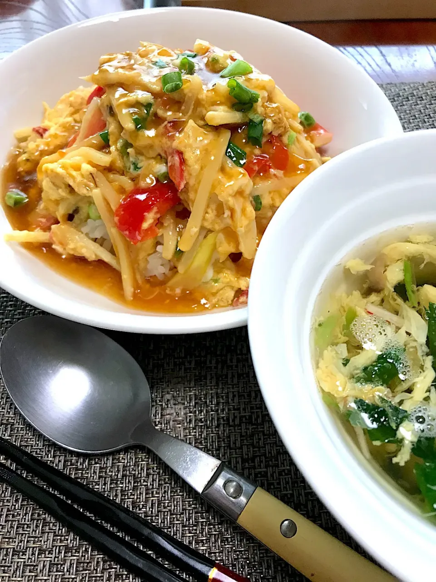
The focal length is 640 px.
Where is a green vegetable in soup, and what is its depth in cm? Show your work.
Position in the image: (377, 419)
Edges: (348, 411), (398, 426)
Apparent span = sqrt((398 - 348)^2 + (426 - 411)^2) = 52 px
Actual span: about 2.0 cm
Depth = focal length * actual span / apparent span = 640 * 2.0 / 52 = 24.6 cm
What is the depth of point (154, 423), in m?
0.301
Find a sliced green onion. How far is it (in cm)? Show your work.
Position in the image: (410, 283)
Edges: (407, 261), (414, 307)
Apparent span = sqrt((414 - 407)^2 + (307 - 261)^2) = 47 px
Actual span: about 2.0 cm
Depth = focal length * actual span / apparent span = 640 * 2.0 / 47 = 27.2 cm
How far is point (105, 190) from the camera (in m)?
0.324
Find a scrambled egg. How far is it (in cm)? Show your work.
Position in the image: (168, 168)
Edges: (29, 205), (329, 138)
Apparent span = sqrt((329 - 29)^2 + (205 - 138)^2) = 307 px
Actual span: about 15.5 cm
Depth = focal length * actual span / apparent span = 640 * 15.5 / 307 = 32.3 cm
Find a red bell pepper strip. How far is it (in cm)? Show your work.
Position in the image: (144, 211)
Edges: (120, 232), (173, 184)
Apparent span = sqrt((173 - 120)^2 + (232 - 184)^2) = 72 px
Actual span: about 3.5 cm
Depth = focal length * actual span / apparent span = 640 * 3.5 / 72 = 31.1 cm
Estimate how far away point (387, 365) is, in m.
0.256
